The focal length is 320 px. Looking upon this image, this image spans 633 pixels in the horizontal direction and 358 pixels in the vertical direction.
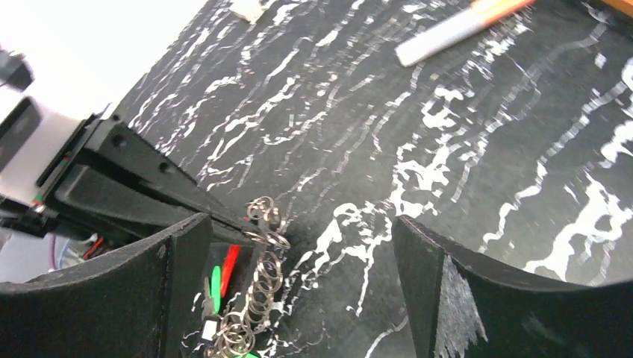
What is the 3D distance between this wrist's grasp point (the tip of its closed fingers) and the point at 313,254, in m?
0.138

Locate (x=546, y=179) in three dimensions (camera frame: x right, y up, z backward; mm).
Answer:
(154, 2, -215)

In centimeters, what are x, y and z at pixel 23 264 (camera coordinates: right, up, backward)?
(-51.0, -14.3, -55.6)

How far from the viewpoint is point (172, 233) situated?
11.2 centimetres

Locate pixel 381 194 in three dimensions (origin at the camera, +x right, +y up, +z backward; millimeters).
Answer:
(54, -10, -271)

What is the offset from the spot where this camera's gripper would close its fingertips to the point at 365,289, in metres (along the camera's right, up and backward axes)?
(0.044, -0.064, -0.095)

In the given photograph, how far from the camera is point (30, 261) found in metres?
0.547

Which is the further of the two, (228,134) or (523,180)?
(228,134)

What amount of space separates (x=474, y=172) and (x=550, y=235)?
64mm

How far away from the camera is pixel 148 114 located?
0.555 metres

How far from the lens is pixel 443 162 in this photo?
0.256m

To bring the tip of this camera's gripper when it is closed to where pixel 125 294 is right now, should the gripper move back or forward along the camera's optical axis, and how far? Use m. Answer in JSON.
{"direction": "back", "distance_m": 0.068}

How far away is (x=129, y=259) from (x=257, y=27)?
1.582ft

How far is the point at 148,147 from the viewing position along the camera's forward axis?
20.9 centimetres

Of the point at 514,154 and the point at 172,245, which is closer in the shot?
the point at 172,245

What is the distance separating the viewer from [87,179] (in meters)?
0.183

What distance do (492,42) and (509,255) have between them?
186 millimetres

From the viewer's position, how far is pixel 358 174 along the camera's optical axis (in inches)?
11.46

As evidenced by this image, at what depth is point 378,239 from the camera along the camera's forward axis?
25.6 cm

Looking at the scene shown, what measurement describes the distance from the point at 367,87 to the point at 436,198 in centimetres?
14.2

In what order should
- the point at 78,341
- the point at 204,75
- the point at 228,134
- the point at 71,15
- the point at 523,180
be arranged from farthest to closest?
the point at 71,15
the point at 204,75
the point at 228,134
the point at 523,180
the point at 78,341

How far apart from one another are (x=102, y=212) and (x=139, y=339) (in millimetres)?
130

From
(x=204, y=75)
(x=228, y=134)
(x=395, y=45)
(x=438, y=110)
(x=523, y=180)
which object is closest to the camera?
(x=523, y=180)

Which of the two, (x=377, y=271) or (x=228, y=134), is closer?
(x=377, y=271)

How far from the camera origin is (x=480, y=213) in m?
0.227

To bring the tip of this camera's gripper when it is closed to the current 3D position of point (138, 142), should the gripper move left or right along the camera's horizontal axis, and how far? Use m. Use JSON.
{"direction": "left", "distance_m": 0.105}

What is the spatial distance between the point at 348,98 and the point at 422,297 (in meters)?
0.260
